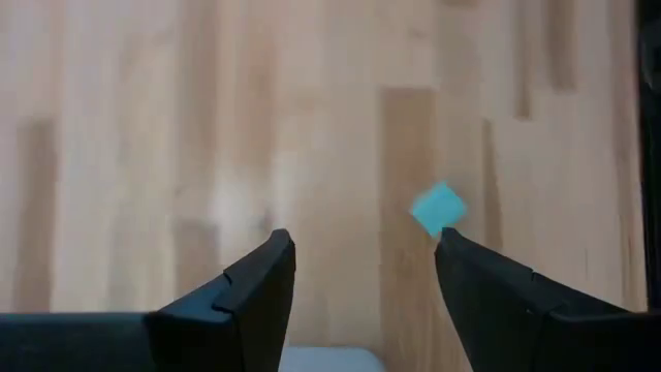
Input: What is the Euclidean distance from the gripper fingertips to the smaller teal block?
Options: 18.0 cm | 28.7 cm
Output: 18.0 cm
